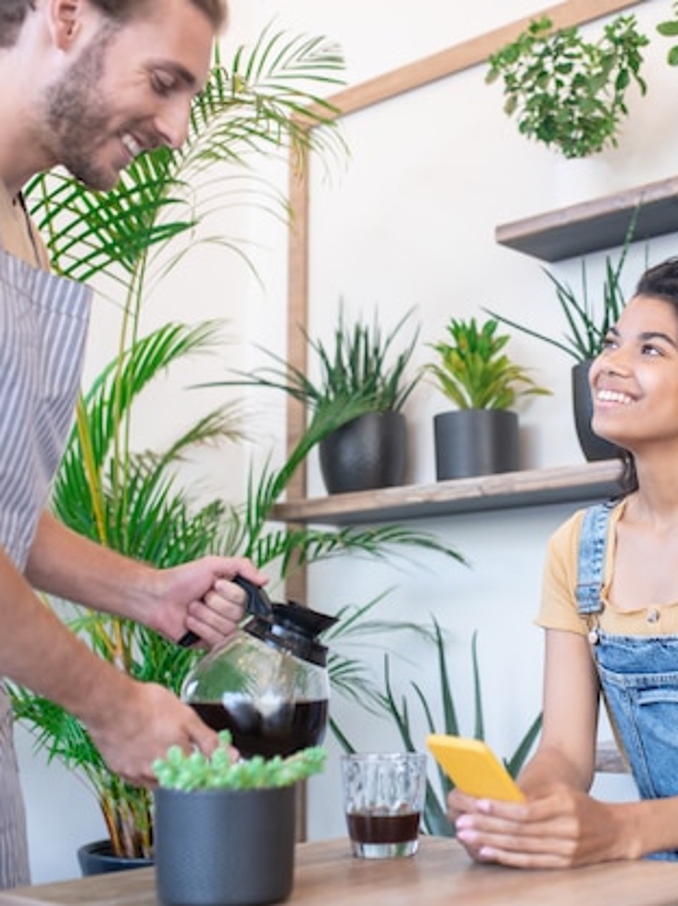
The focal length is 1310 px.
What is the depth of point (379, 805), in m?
1.202
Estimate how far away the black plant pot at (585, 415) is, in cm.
265.6
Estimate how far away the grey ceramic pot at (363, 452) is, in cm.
314.1
